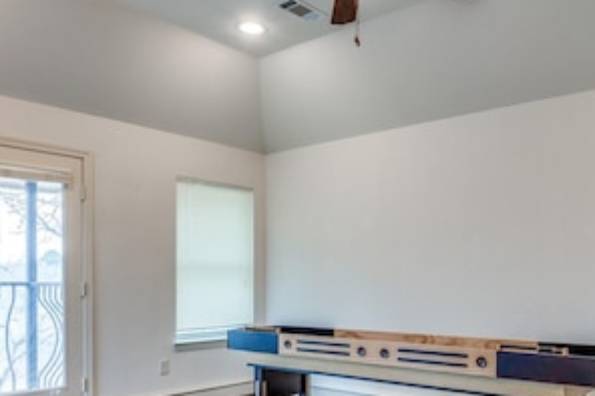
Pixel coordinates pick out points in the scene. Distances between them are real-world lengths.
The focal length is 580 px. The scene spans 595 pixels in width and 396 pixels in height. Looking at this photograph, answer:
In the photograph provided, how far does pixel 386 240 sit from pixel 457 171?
34.6 inches

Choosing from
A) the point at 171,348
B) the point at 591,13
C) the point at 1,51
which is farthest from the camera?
the point at 171,348

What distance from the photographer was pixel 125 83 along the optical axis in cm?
494

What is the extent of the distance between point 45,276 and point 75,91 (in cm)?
142

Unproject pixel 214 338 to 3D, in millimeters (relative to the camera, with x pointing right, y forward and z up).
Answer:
(-779, 5514, -1359)

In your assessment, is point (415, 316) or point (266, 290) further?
point (266, 290)

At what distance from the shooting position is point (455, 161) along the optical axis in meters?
4.72

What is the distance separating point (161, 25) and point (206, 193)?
1.59 metres

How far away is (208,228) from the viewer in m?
5.72

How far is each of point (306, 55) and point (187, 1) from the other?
1136 millimetres

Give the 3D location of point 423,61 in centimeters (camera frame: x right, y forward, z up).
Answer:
(97, 452, 101)

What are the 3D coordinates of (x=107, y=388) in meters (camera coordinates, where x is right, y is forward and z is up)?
(-1.54, 4.77, -1.58)

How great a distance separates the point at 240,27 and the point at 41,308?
2610mm

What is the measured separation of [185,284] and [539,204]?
319cm

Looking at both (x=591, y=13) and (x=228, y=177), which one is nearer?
(x=591, y=13)

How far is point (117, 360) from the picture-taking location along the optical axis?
4.86m

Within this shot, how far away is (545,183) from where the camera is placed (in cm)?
415

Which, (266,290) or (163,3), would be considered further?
(266,290)

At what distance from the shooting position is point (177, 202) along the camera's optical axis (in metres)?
5.51

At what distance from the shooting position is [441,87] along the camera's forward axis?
4.61 meters

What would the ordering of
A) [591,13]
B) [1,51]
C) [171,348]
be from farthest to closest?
[171,348], [1,51], [591,13]

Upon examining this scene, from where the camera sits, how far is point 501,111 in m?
4.46

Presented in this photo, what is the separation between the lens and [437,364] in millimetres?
3081
